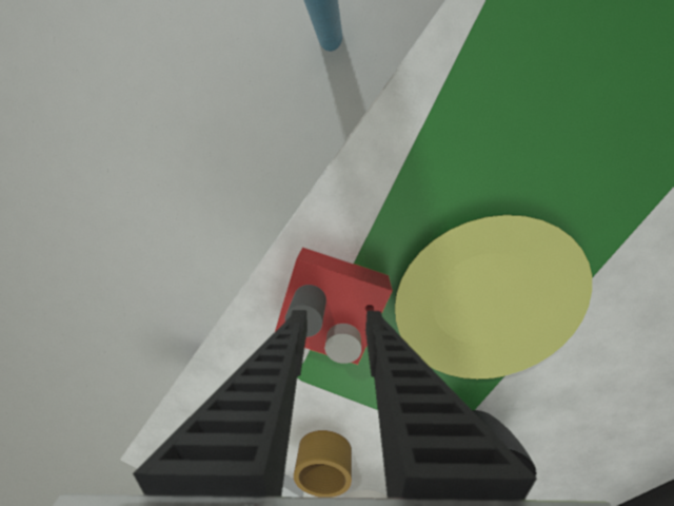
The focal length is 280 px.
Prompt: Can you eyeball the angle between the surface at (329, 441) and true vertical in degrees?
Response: 0

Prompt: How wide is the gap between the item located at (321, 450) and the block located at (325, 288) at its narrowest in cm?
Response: 18.8

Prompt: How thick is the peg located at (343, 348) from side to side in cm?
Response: 4.3

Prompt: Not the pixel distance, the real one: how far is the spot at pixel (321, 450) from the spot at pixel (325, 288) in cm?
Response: 29.4

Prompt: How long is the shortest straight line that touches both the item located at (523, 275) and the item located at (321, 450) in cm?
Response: 21.2

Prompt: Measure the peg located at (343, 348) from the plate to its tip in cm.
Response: 2.0

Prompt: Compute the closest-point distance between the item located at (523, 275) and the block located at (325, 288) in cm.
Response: 1.3

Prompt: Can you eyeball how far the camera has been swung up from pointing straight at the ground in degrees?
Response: 22

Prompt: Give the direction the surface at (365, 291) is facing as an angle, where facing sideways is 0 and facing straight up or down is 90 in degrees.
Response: 90

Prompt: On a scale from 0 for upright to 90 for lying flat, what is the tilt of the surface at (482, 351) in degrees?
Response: 71

